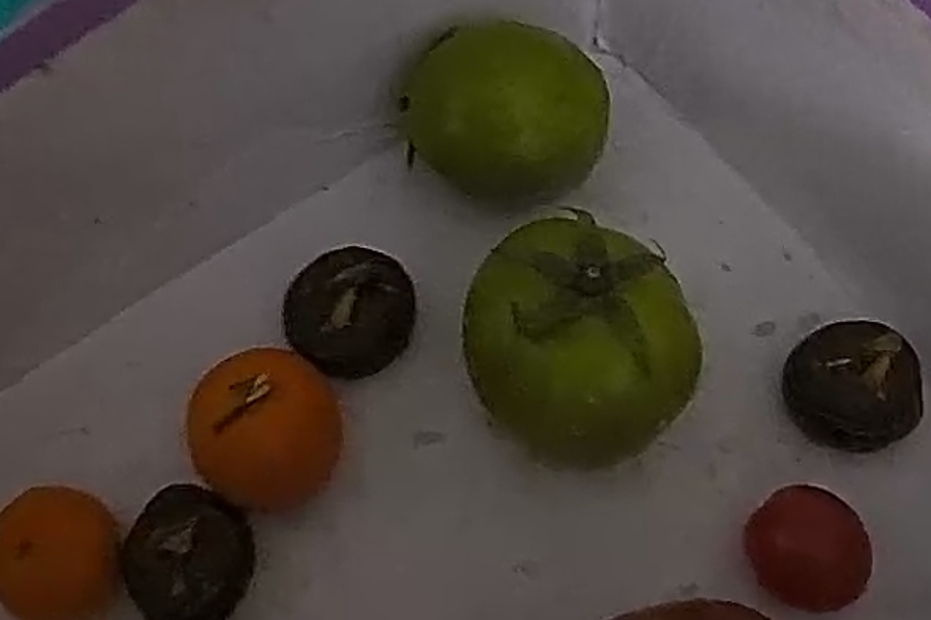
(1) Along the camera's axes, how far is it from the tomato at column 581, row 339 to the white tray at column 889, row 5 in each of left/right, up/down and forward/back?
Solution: right: 82 millimetres, then up: 89 millimetres, then back: 7 millimetres
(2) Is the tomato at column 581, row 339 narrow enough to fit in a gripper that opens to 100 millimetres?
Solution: yes
